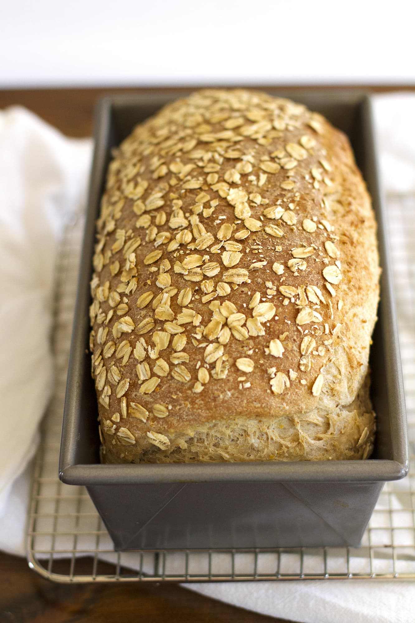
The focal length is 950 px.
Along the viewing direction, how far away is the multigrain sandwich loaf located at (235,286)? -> 38.4 cm
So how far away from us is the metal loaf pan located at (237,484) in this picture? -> 36.4 cm
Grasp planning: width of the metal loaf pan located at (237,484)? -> 13.9 cm
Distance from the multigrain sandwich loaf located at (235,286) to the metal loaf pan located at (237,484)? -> 7.9 cm
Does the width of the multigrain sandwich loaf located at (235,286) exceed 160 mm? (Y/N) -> N
